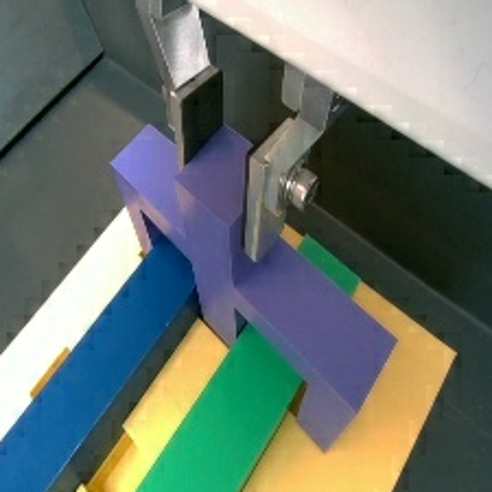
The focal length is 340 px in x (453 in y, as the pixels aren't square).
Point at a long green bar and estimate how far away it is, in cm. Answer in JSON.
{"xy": [191, 486], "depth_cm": 15.8}
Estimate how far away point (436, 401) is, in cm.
23.3
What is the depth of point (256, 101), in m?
0.295
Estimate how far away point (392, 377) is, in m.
0.193
